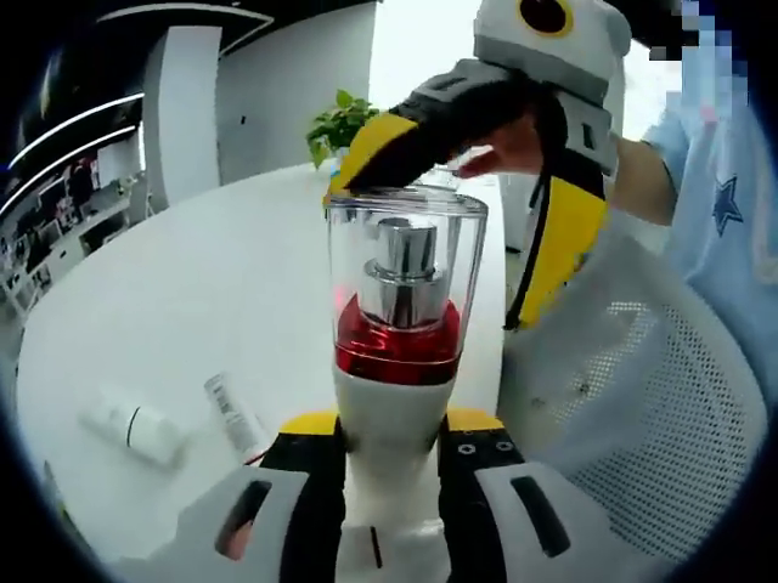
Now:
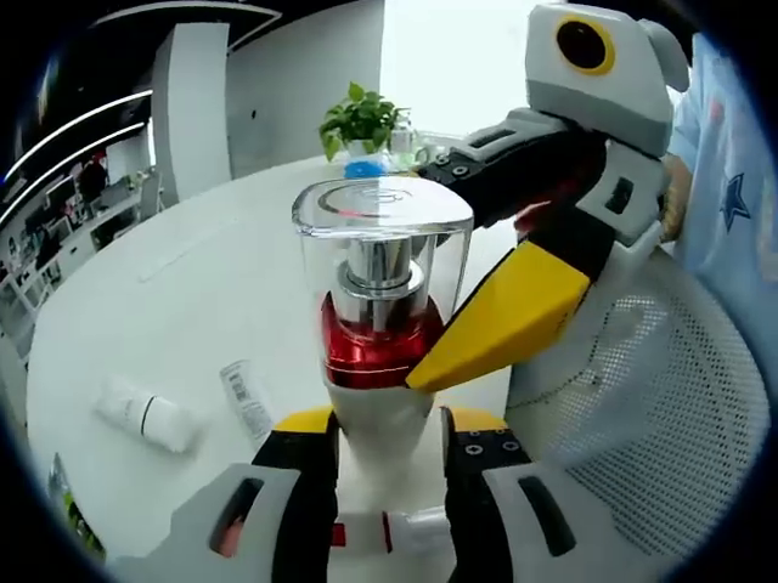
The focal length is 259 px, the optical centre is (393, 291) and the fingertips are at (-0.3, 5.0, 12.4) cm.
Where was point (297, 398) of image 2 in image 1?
[282, 411]
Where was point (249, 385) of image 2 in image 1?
[233, 398]
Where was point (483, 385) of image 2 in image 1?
[474, 390]
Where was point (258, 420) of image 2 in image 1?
[242, 434]
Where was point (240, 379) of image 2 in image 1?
[224, 392]
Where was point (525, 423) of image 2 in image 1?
[515, 429]
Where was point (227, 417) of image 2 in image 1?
[212, 429]
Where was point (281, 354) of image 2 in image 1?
[265, 366]
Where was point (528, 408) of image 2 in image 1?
[517, 416]
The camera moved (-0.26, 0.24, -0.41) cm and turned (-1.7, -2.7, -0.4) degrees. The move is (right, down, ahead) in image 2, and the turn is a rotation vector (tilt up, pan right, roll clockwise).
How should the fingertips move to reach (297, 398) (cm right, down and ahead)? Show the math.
Match in image 1: (282, 411)
Lens distortion: too large to triangulate
Depth ~ 18.3 cm
Right of the camera ~ -7.7 cm
Down from the camera ~ 8.5 cm
From the fingertips = (right, down, depth) - fingertips = (-7.7, 8.5, 18.3) - (-0.3, 5.0, 12.4) = (-7.4, 3.5, 5.9) cm
Would closing now pinch that exact spot? no
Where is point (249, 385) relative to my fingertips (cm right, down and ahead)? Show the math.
Match in image 1: (233, 398)
Lens distortion: too large to triangulate
Depth ~ 15.6 cm
Right of the camera ~ -10.3 cm
Down from the camera ~ 6.7 cm
From the fingertips = (right, down, depth) - fingertips = (-10.3, 6.7, 15.6) - (-0.3, 5.0, 12.4) = (-10.0, 1.7, 3.2) cm
Would closing now pinch that exact spot? no
